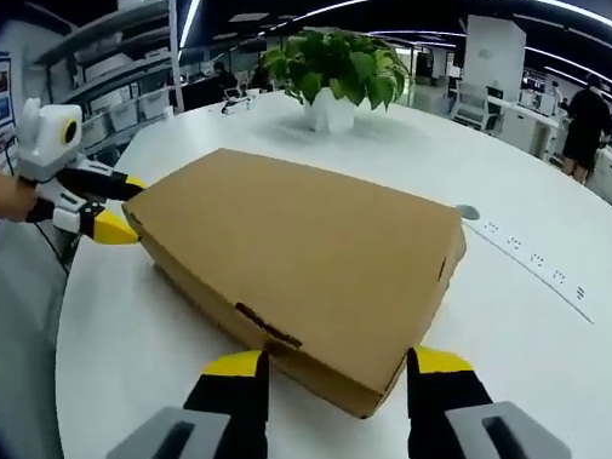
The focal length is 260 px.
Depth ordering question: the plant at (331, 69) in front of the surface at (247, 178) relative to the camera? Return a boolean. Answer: false
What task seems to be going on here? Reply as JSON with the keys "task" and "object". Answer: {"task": "handling a box with grippers", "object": "cardboard box"}
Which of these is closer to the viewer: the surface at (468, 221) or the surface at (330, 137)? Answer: the surface at (468, 221)
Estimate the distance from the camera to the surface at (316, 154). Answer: about 52.4 cm
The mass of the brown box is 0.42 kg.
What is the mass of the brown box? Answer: 0.42 kg
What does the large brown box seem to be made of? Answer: Brown cardboard
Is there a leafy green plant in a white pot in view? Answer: Yes, a leafy green plant in a white pot is in view.
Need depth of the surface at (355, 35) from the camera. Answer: about 47.6 cm
